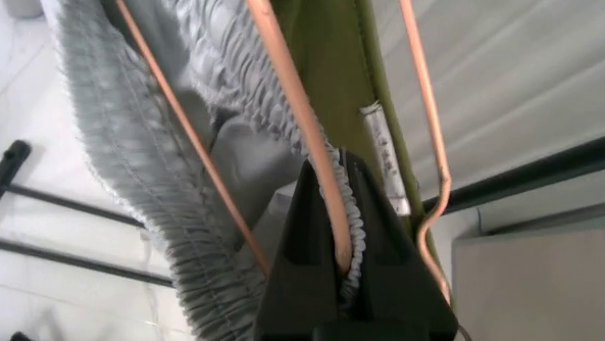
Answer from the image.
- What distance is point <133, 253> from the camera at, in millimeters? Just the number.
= 971
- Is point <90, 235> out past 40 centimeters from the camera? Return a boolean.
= true
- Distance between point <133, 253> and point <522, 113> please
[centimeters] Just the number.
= 123
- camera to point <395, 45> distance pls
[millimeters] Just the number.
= 874
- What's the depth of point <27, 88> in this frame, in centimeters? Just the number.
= 100
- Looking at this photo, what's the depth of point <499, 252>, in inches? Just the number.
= 53
